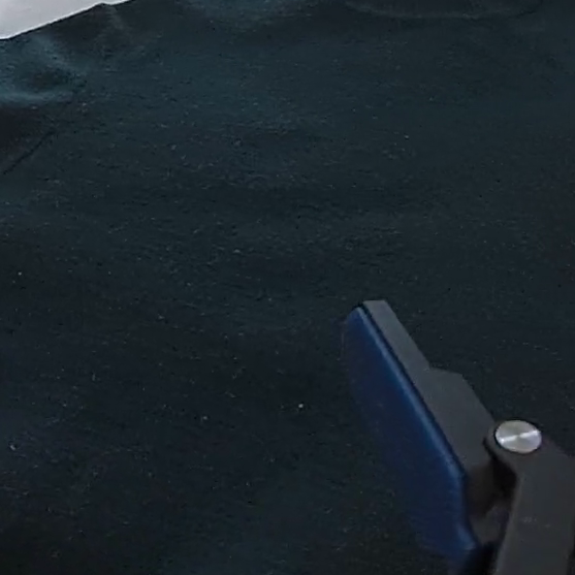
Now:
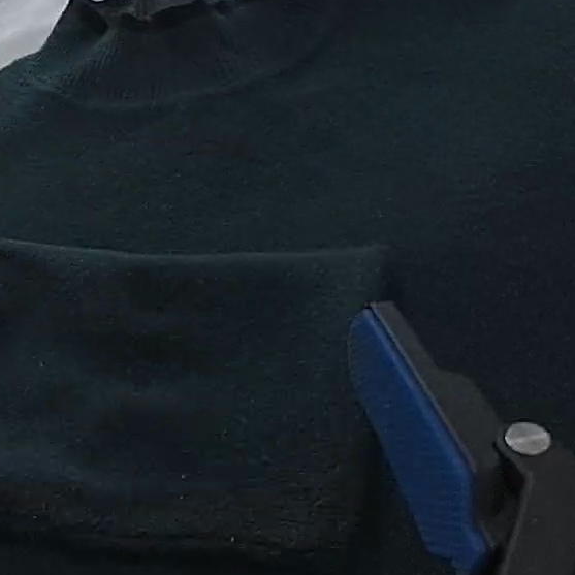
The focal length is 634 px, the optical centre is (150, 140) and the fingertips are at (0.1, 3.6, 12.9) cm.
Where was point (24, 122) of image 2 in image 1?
[298, 12]
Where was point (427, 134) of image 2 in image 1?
out of view
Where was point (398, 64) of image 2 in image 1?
out of view
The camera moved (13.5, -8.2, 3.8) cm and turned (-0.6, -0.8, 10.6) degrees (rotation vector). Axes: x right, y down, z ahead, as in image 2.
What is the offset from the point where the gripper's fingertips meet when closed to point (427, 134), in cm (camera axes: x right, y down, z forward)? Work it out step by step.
Match in image 1: out of view, so can't triangulate
Depth ≈ 21.0 cm
Right of the camera ≈ 9.8 cm
Down from the camera ≈ -0.2 cm
Offset = (right, down, depth) - fingertips = (9.8, -0.2, 21.0) - (0.1, 3.6, 12.9) = (9.7, -3.8, 8.1) cm
Between the fingers? no
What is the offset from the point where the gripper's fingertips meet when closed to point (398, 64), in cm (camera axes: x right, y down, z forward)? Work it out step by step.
Match in image 1: out of view, so can't triangulate
Depth ≈ 23.6 cm
Right of the camera ≈ 9.8 cm
Down from the camera ≈ -3.0 cm
Offset = (right, down, depth) - fingertips = (9.8, -3.0, 23.6) - (0.1, 3.6, 12.9) = (9.7, -6.6, 10.7) cm
Between the fingers? no
